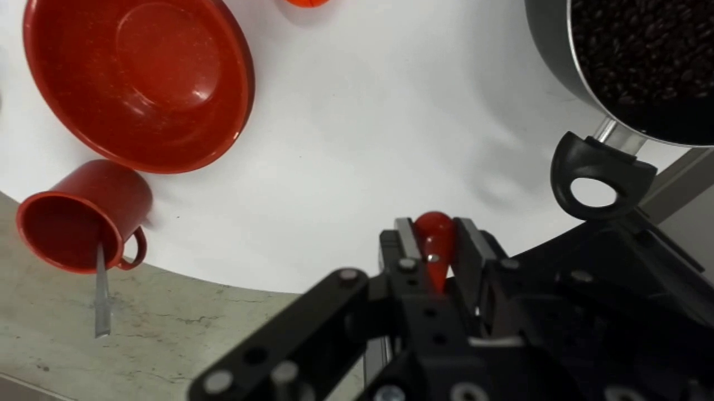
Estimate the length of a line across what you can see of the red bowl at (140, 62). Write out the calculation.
Real size: about 16.9 cm
Edges: (38, 86), (254, 86)
Size in the image = 254 - 38 = 216 px
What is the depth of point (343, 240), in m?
0.475
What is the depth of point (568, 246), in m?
0.663
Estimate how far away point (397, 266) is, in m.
0.128
